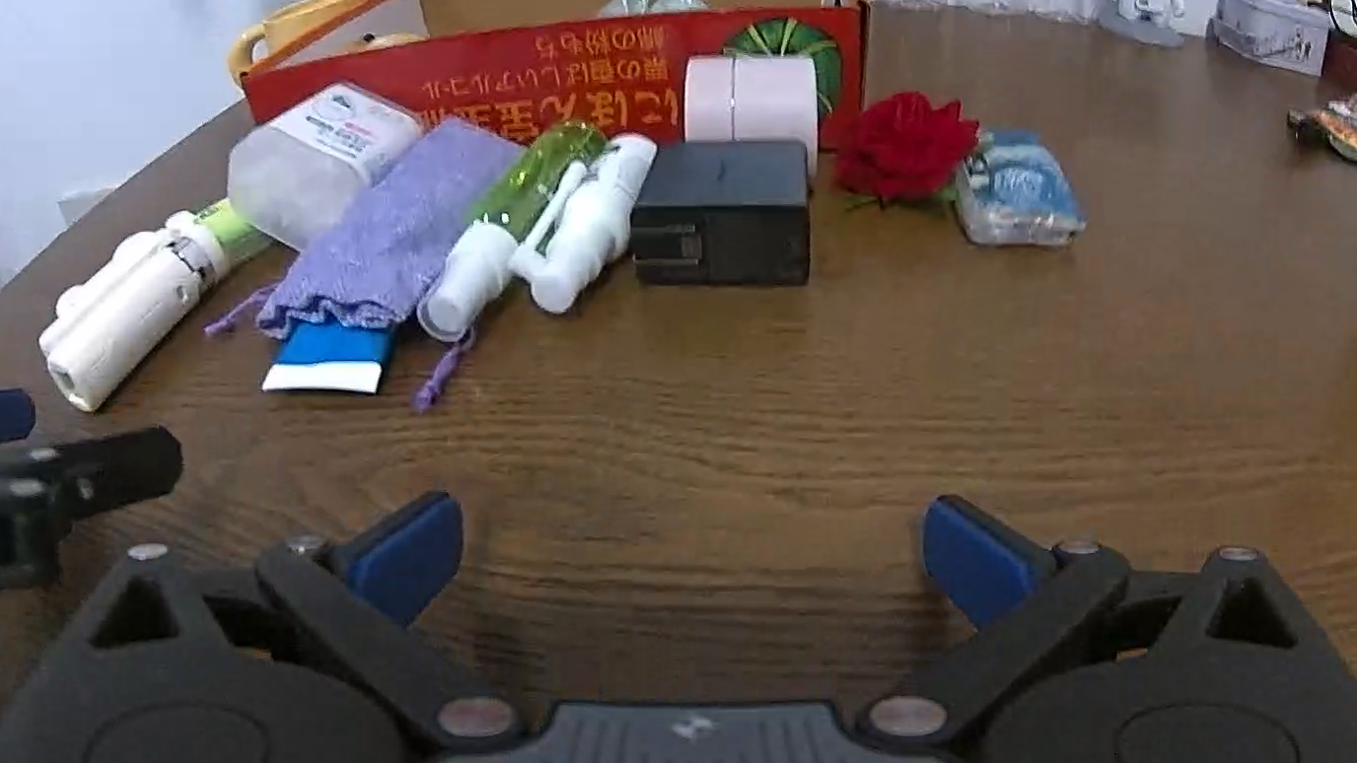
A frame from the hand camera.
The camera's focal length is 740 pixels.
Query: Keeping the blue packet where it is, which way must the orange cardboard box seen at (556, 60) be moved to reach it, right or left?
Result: right
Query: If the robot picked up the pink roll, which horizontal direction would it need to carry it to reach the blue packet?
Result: right
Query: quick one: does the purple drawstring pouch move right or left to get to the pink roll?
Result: right
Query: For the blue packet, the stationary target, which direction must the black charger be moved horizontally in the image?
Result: right
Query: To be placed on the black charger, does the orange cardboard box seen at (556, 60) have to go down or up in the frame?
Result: down
